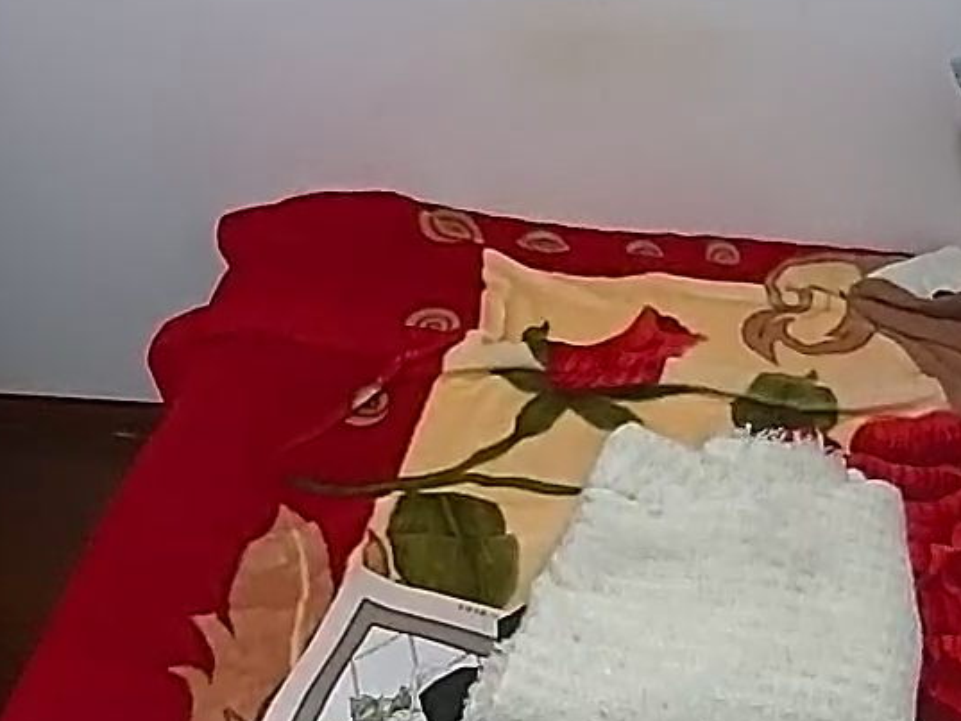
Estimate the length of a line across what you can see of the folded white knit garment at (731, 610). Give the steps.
True span ≈ 26.0 cm
Opposite edges: (529, 594), (918, 626)
Span in pixels = √((918 − 529)² + (626 − 594)²) = 390 px
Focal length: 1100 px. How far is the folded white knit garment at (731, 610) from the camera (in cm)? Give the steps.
Depth = focal length × true span ÷ span in pixels = 1100 × 26.0 ÷ 390 = 73.3 cm
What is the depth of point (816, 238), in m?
1.255
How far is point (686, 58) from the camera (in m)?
1.129
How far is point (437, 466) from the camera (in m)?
0.999
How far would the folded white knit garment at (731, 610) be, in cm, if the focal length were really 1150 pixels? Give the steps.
Depth = focal length × true span ÷ span in pixels = 1150 × 26.0 ÷ 390 = 76.7 cm
